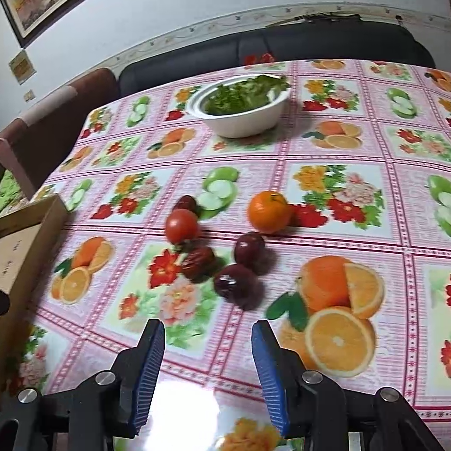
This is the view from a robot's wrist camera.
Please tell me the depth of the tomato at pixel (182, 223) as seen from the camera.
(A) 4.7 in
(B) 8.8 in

(B)

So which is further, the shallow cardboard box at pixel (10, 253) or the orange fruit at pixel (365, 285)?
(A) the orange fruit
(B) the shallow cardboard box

(B)

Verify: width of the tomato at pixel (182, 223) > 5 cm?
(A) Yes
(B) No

(B)

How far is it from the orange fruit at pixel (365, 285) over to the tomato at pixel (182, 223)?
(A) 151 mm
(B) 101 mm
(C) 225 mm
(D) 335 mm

(A)

